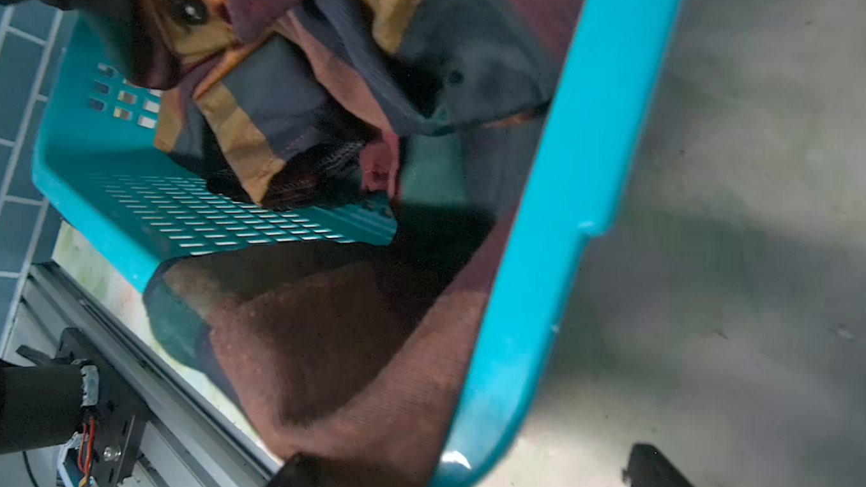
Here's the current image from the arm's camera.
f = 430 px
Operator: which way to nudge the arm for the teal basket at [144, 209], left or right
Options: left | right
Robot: left
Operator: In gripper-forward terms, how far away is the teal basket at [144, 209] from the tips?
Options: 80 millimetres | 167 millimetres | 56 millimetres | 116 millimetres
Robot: 116 millimetres
